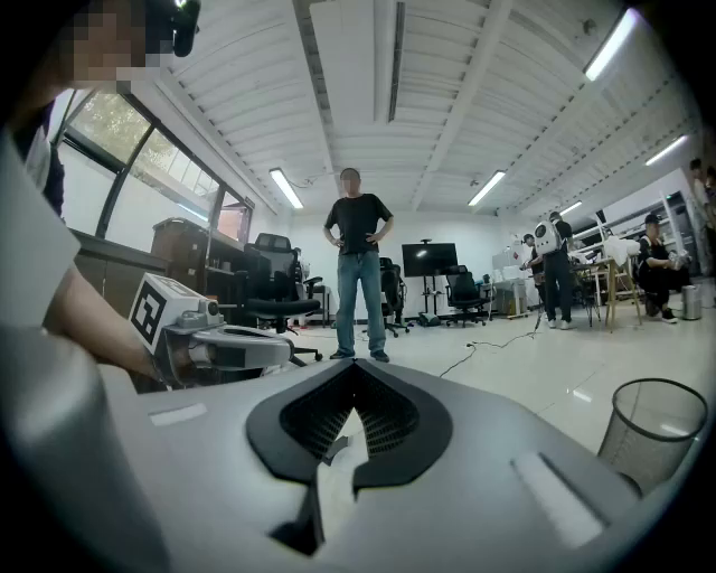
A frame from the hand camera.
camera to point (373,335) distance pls About 56.2 inches
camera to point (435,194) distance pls About 138.9 inches
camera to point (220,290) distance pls About 52.0 inches
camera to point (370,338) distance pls About 56.9 inches
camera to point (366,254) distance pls About 57.1 inches
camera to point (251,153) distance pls About 84.8 inches
